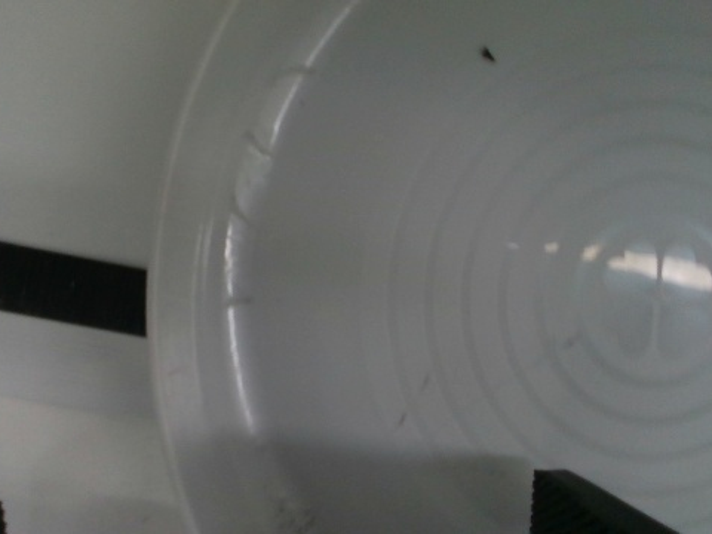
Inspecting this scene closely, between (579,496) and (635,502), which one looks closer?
(579,496)

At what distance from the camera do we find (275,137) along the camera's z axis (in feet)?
0.45

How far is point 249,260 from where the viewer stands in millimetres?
141

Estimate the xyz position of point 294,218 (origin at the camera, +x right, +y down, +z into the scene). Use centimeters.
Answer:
(-1.3, -1.0, 14.0)

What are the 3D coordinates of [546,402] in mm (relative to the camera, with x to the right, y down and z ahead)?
(41, 29, 146)

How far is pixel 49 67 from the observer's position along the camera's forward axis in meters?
0.13

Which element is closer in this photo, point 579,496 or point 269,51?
point 579,496

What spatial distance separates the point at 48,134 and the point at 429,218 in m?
0.08

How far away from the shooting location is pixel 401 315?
0.468 feet

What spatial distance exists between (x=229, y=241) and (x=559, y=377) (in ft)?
0.25

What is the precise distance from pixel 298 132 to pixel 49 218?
2.14 inches

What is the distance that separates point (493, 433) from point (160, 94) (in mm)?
100

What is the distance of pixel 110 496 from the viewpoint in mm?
143

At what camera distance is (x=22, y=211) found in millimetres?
135

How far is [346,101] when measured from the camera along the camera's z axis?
5.39 inches

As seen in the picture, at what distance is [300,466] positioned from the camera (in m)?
0.15

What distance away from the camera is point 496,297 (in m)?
0.14

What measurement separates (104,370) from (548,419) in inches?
3.76

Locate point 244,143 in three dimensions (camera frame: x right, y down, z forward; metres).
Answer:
(-0.023, -0.025, 0.137)

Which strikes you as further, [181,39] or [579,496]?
[181,39]

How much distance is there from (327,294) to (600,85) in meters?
0.07
